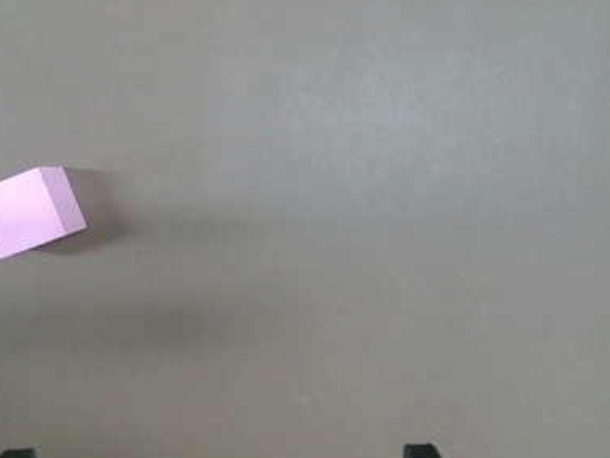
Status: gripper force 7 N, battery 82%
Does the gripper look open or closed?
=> It looks open, as the two dark tips at the bottom edge are well apart.
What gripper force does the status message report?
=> 7 N
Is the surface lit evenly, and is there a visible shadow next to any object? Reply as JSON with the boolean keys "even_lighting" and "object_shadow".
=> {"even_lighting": false, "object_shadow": true}
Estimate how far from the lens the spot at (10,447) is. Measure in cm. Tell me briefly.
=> The spot at (10,447) appears at a camera distance of 57.3cm.
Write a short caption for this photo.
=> Pink block on a grey surface
